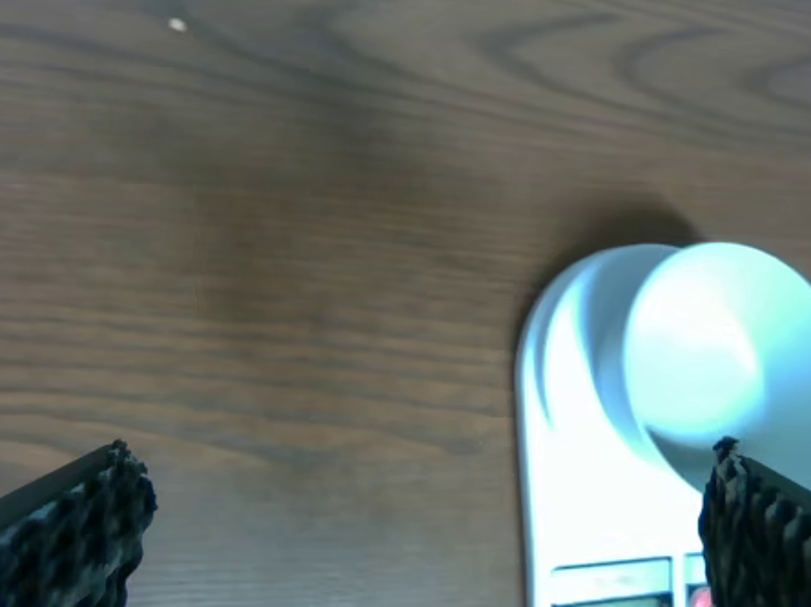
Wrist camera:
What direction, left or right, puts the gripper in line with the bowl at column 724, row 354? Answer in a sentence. The bowl lies to the gripper's right.
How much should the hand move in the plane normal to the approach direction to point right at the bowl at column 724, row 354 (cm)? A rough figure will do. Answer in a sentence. The sideways and vertical offset from the gripper's axis to the bowl at column 724, row 354 is 15 cm right and 10 cm down.
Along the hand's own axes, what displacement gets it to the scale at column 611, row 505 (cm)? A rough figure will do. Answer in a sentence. The end effector reaches the scale with its fingertips after moving 9 cm right, 16 cm down and 14 cm forward.
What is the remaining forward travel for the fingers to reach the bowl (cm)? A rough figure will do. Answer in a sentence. In the pointing direction, the distance still to close between the jaws and the bowl is 19 cm.
